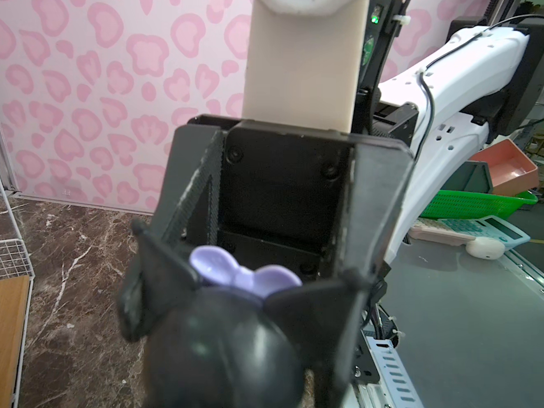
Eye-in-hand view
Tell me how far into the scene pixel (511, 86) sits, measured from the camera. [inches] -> Approximately 14.1 inches.
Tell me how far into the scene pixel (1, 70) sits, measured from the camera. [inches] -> Approximately 20.2 inches.
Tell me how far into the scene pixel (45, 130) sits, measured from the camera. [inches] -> Approximately 22.8 inches.
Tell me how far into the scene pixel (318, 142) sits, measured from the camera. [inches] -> Approximately 4.3 inches.
